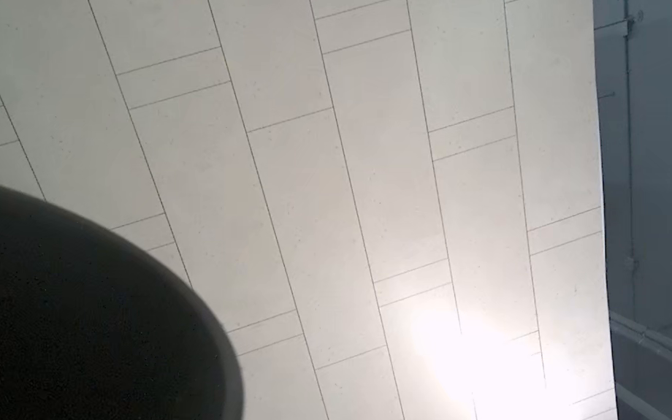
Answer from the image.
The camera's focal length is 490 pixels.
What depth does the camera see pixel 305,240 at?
67.9 centimetres
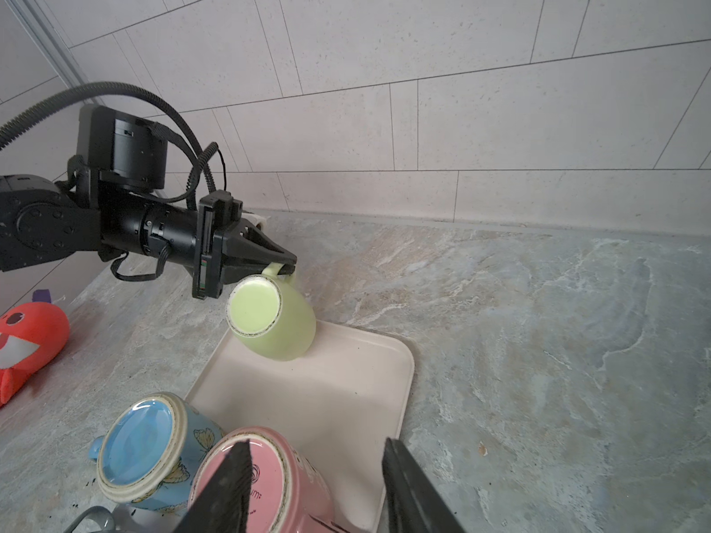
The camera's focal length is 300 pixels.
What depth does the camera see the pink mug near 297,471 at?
21.4 centimetres
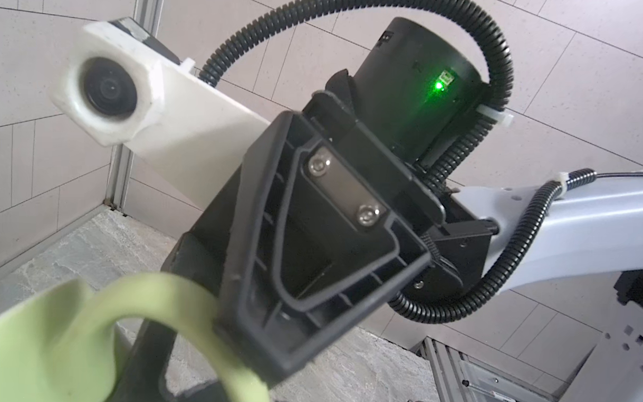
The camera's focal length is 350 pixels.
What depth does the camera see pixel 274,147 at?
10.9 centimetres
